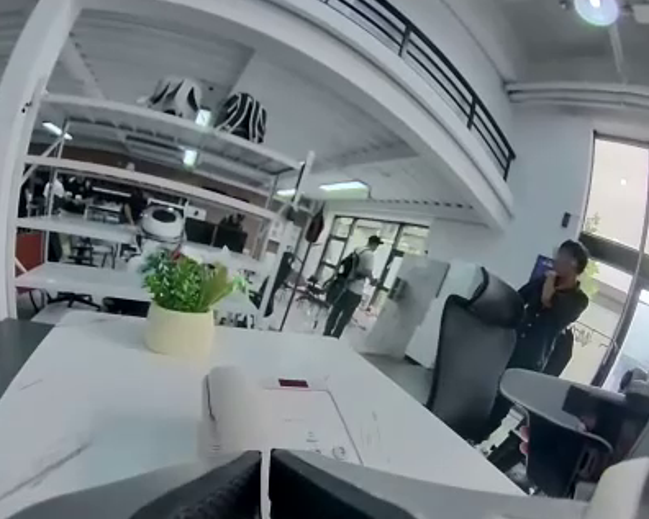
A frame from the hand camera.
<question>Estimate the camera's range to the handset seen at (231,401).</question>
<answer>About 0.173 metres.</answer>
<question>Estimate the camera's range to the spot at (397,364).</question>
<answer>About 3.346 metres.</answer>
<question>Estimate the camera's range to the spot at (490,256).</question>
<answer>About 3.492 metres.</answer>
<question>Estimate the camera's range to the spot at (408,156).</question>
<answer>About 2.820 metres.</answer>
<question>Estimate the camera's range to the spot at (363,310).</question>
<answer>About 4.908 metres.</answer>
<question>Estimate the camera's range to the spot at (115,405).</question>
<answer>About 0.180 metres.</answer>
